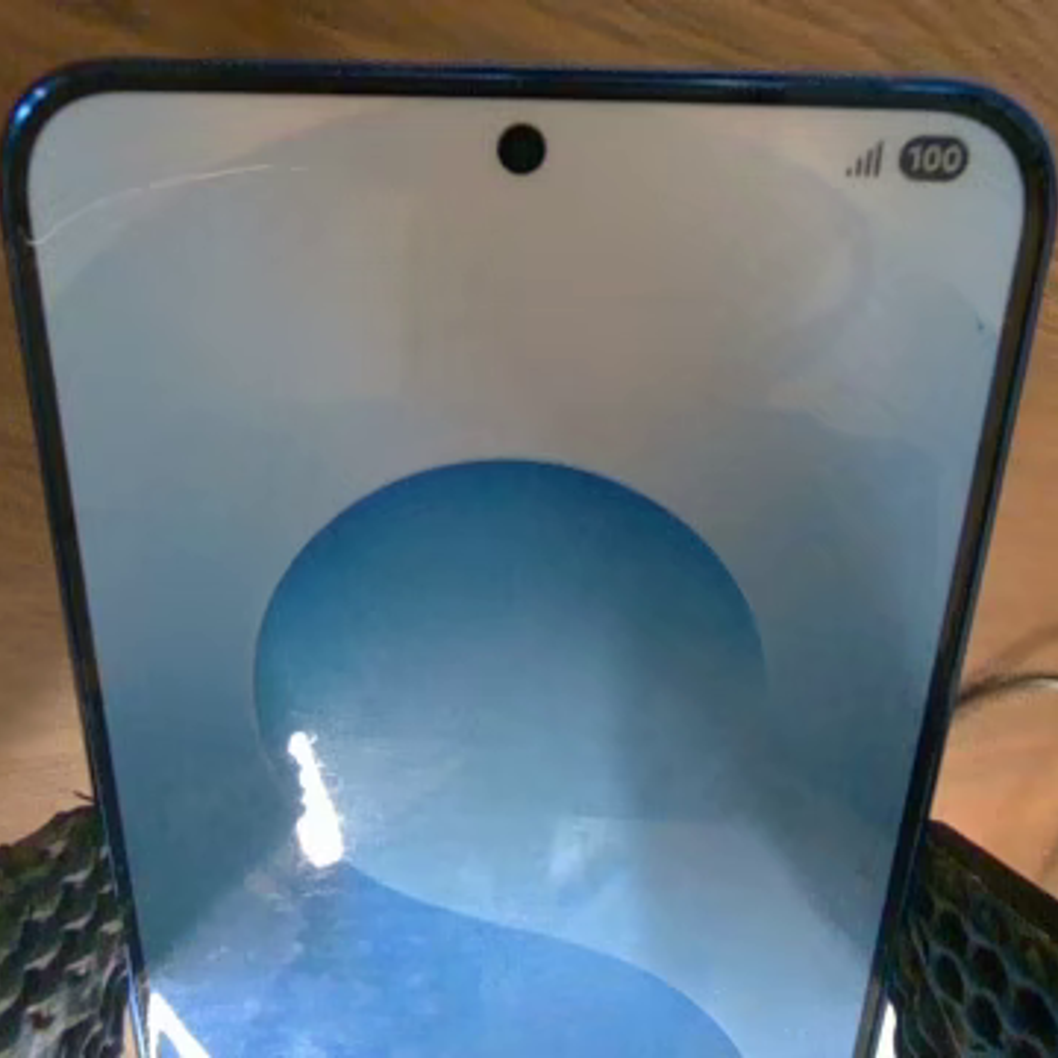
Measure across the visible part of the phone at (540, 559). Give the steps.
Physical size: about 7.5 cm
Endpoints: (60, 559), (980, 559)
Size in pixels = 980 - 60 = 920 px
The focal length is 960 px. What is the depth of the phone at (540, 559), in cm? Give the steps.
Distance = focal length * physical size / size in pixels = 960 * 7.5 / 920 = 7.8 cm
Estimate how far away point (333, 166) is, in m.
0.066
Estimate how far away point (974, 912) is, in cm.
8.6
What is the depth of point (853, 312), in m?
0.070
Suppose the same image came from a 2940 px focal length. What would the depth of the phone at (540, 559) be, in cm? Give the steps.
Distance = focal length * physical size / size in pixels = 2940 * 7.5 / 920 = 24.0 cm
